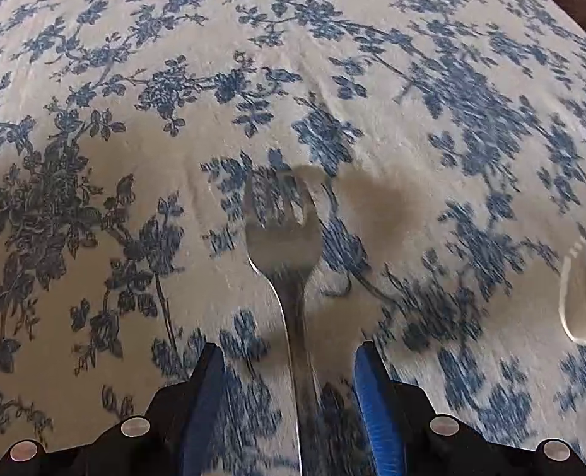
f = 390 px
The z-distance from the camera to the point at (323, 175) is 166 mm.
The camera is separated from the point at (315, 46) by 206 mm.
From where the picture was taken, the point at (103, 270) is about 143 mm away.
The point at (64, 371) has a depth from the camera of 124 mm.
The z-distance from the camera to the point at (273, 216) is 149 mm.
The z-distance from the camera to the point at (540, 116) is 196 mm.
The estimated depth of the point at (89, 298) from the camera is 137 mm.
